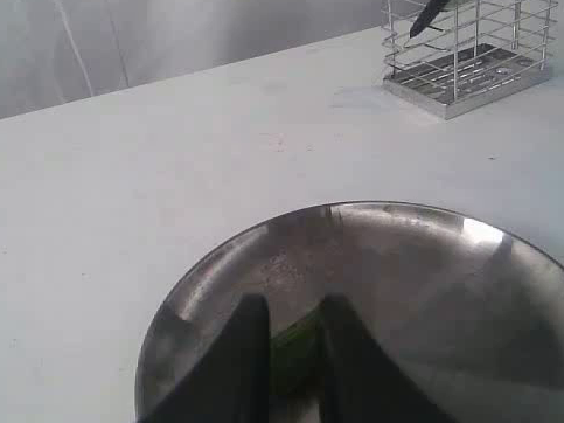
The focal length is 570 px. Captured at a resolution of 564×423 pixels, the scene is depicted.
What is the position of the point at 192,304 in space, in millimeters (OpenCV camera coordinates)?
(-55, 57, 359)

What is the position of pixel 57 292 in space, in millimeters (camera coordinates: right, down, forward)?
(-151, 54, 393)

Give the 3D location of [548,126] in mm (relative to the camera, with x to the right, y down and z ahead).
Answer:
(239, -76, 515)

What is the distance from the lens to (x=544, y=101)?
557mm

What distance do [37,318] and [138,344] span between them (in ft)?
0.250

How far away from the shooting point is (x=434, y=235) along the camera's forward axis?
391mm

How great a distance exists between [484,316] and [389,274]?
0.062 meters

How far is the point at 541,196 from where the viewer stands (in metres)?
0.429

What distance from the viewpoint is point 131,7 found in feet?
2.366

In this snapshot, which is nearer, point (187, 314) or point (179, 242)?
point (187, 314)

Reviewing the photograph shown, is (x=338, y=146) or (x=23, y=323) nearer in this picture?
(x=23, y=323)

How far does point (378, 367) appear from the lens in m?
0.088

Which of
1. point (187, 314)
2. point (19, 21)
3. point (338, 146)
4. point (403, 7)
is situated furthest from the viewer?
point (403, 7)

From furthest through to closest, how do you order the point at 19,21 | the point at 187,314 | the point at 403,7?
1. the point at 403,7
2. the point at 19,21
3. the point at 187,314

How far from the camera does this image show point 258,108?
0.620 metres

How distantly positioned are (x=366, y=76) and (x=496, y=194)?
0.901 ft

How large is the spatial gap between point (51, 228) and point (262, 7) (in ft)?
1.481

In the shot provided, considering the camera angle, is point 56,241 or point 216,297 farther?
point 56,241

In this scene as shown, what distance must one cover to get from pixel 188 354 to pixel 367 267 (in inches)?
4.99

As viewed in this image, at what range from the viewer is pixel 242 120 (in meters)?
0.598

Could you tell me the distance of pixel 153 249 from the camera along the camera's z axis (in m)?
0.424

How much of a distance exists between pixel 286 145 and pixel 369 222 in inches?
6.28

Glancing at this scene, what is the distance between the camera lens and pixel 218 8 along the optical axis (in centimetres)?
75.4
